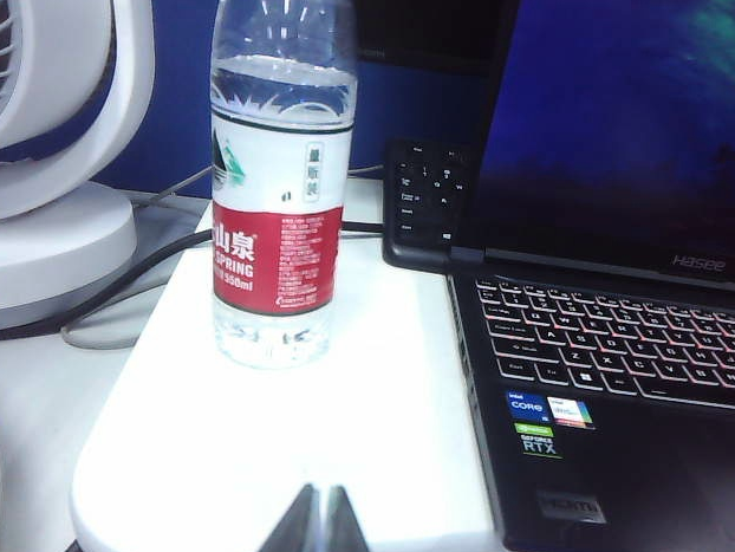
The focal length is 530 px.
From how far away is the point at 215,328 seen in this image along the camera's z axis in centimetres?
28.8

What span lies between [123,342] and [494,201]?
266 mm

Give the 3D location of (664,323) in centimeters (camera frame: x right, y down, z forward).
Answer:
(19.3, 3.1, 34.8)

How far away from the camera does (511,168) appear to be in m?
0.36

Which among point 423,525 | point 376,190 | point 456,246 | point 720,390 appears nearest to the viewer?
point 423,525

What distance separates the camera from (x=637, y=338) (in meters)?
0.33

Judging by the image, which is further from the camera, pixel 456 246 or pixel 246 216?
pixel 456 246

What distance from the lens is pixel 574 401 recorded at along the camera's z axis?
267 millimetres

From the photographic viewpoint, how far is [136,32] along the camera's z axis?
1.242 feet

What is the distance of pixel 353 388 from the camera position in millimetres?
277

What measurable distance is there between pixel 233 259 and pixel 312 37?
10.6 cm

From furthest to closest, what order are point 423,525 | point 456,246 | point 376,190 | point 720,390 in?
1. point 376,190
2. point 456,246
3. point 720,390
4. point 423,525

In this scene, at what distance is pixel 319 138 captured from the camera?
0.23 meters

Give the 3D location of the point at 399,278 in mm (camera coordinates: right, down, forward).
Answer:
(24, 2, 392)

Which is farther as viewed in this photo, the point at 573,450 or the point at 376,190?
the point at 376,190

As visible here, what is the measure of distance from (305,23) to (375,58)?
241mm

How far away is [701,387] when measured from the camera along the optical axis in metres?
0.29

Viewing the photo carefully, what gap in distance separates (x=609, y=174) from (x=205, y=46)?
0.40 meters

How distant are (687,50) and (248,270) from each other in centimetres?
29.6

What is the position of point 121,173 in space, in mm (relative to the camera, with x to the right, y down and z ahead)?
(-270, -113, 597)

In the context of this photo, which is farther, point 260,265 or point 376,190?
point 376,190

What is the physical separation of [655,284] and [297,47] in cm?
31.7

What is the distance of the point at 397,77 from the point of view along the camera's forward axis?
568 mm
